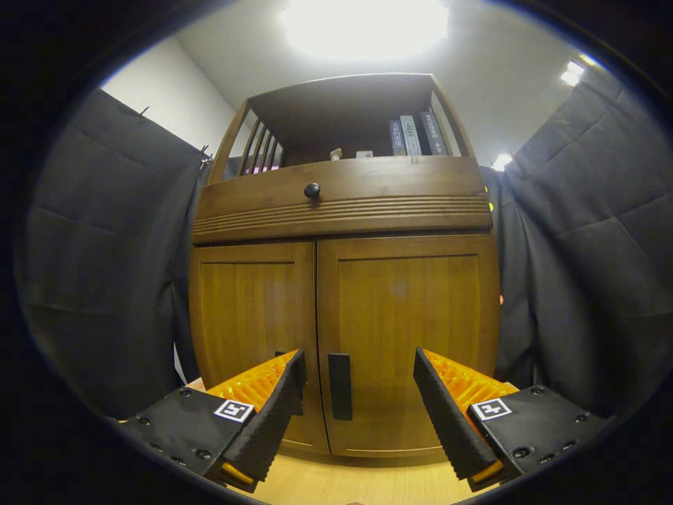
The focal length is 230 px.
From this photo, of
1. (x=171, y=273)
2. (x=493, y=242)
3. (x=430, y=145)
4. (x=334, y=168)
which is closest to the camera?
(x=493, y=242)

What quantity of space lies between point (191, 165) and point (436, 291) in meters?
1.552

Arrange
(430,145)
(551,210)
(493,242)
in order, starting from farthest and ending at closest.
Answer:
(551,210)
(430,145)
(493,242)

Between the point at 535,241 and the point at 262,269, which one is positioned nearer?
the point at 262,269

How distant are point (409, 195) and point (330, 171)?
0.139 metres

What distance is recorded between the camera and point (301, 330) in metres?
0.311

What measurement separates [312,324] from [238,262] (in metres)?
0.167

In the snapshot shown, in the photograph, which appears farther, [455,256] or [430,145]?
[430,145]

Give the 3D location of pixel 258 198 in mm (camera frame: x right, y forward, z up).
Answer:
(-139, 370, 108)

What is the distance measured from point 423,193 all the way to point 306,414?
1.470ft

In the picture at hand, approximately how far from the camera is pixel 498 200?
107.9 centimetres

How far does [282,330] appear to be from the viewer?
316 millimetres

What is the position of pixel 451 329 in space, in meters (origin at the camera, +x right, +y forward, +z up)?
(0.155, 0.263, -0.120)

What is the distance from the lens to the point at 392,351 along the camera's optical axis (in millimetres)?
277

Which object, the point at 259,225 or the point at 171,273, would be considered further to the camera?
the point at 171,273

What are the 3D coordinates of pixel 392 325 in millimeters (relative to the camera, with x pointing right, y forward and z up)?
(75, 283, -113)

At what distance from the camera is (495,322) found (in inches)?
9.75

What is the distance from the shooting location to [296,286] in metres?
0.324

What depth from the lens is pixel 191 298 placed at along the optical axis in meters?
0.354

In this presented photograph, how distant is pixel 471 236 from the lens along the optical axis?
0.278 metres

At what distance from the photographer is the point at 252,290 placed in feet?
1.105

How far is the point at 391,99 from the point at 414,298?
0.669m

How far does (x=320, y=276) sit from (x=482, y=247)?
9.45 inches
